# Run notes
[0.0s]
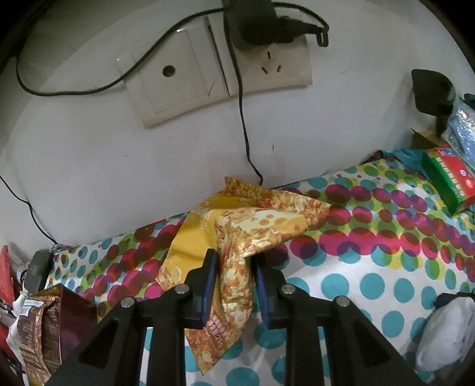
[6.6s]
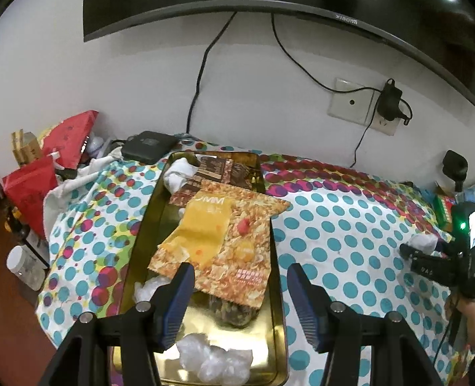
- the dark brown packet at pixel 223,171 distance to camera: 11.4 inches
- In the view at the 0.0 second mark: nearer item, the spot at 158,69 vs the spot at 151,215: the spot at 158,69
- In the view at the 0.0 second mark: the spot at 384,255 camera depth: 4.8 inches
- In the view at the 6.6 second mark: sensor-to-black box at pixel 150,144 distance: 16.9 inches
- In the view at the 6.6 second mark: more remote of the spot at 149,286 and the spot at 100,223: the spot at 100,223
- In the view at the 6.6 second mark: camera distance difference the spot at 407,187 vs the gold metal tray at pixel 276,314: 9.2 inches
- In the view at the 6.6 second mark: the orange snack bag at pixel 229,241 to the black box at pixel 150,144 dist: 13.5 inches
